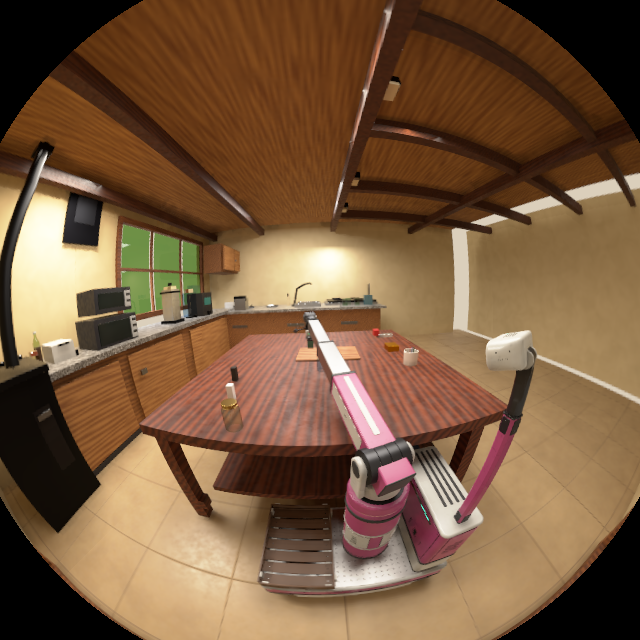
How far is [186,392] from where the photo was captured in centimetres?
109.8

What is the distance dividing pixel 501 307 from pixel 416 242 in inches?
119.37

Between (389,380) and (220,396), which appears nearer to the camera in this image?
(220,396)

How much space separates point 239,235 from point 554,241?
7717 mm

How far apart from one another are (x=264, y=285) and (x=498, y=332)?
659.5 centimetres

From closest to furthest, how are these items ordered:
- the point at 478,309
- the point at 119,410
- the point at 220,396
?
the point at 220,396
the point at 119,410
the point at 478,309

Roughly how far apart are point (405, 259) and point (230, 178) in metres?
4.807

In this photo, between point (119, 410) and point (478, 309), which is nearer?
point (119, 410)

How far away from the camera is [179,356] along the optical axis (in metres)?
2.722

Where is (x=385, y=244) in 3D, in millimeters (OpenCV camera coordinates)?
(1786, -2058, 5588)

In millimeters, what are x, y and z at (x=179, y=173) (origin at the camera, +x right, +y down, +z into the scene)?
(-1933, -2015, 2121)

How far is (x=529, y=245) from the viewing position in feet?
10.595

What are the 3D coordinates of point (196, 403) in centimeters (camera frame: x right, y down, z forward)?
(-65.7, 44.4, 98.8)

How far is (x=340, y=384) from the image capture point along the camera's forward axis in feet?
2.700

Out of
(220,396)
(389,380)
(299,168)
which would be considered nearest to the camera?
(220,396)

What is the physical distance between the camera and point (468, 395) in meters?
0.936

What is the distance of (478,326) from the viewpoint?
557.7 centimetres

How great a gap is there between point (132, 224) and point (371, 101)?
3.726 m

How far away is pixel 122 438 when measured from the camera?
1354 millimetres

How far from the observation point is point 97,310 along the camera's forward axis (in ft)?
4.471

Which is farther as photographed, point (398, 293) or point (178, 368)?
point (398, 293)

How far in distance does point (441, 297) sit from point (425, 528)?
639.9 centimetres

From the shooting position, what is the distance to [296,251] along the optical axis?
18.348 ft
